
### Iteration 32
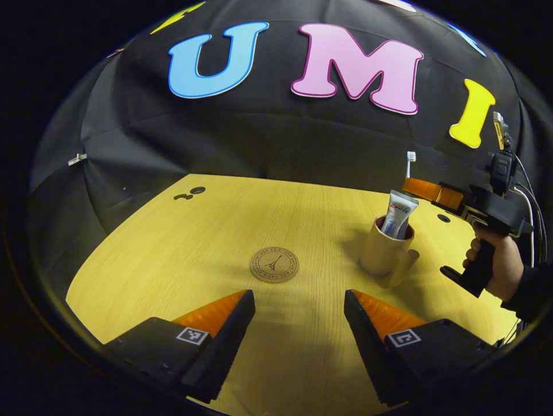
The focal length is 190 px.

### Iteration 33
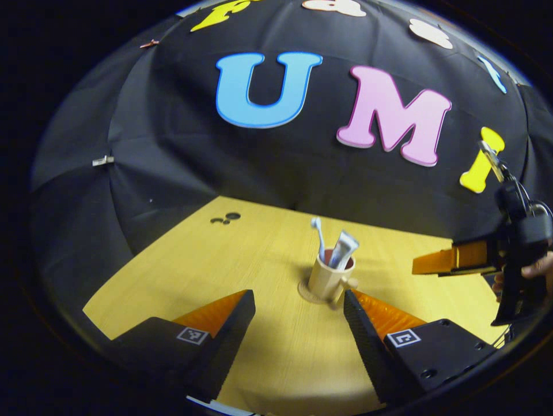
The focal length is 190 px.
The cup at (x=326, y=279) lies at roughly 304 millimeters from the camera.
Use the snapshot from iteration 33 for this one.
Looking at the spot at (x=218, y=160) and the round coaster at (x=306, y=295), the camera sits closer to the round coaster at (x=306, y=295).
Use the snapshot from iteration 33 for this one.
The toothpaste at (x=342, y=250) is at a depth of 275 millimeters.
